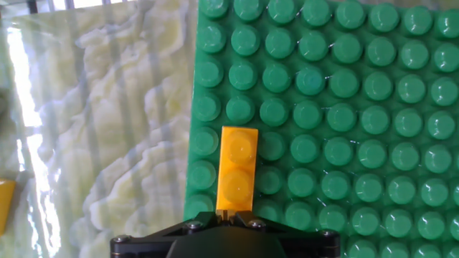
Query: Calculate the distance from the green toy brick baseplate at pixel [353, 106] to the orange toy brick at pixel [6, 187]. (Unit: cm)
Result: About 36.4 cm
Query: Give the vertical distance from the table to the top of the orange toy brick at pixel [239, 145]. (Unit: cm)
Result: About 9.9 cm
